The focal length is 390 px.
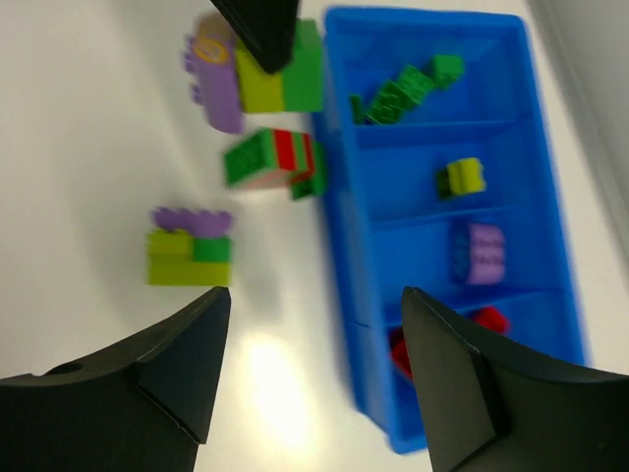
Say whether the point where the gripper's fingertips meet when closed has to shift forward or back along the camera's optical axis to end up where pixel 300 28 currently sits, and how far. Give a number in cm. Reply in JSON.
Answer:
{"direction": "forward", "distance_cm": 3.1}

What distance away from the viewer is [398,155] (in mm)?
392

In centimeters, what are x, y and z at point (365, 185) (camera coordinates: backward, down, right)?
(-37.8, -5.4, 4.2)

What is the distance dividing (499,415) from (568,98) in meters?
0.53

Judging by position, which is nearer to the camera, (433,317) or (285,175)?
(433,317)

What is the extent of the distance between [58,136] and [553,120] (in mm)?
519

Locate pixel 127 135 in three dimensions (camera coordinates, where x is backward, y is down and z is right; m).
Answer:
(-0.327, -0.090, -0.166)

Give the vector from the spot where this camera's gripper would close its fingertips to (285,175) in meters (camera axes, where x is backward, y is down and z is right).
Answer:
(-0.163, -0.074, -0.026)

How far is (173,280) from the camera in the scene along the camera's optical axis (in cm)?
29.7

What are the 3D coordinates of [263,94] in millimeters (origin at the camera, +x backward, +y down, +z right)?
(-176, -67, -26)

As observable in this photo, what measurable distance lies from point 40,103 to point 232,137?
154mm

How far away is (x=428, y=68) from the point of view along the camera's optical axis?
1.283 ft

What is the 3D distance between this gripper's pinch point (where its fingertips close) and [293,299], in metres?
0.21

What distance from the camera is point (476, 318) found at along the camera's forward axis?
0.38 m

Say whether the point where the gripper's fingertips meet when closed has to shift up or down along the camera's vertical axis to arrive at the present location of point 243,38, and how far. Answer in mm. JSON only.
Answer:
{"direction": "up", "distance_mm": 104}

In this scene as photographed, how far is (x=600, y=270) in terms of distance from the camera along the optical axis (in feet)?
1.50

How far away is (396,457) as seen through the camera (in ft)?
1.20

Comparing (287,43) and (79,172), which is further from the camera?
(79,172)

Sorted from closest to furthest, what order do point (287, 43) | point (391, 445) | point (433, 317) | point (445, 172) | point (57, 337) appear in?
point (433, 317), point (287, 43), point (391, 445), point (57, 337), point (445, 172)

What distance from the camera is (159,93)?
33.8cm

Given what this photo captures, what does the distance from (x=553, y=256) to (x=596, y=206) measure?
0.18 metres

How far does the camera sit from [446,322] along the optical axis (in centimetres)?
10.4

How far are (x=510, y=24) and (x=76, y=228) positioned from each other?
1.369 ft

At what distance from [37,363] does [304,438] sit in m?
0.22

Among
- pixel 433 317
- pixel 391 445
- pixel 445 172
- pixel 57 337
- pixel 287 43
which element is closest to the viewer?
pixel 433 317

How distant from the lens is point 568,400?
0.05 metres
